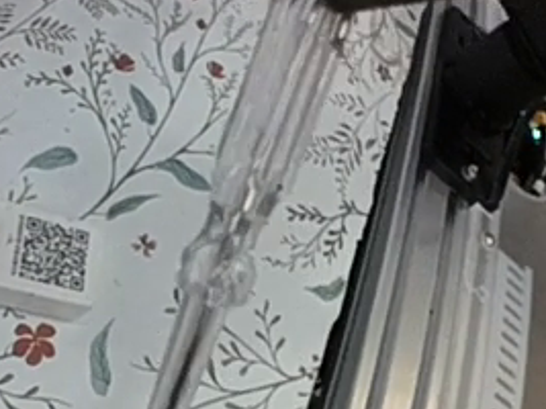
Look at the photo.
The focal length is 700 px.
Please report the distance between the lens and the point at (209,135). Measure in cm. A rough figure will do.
35 cm

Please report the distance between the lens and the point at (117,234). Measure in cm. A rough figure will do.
29 cm

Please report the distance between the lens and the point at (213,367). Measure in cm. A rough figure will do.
29 cm

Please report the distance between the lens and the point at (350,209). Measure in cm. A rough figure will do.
39 cm

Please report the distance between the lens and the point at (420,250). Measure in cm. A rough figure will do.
41 cm

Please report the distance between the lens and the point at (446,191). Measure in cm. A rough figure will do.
45 cm

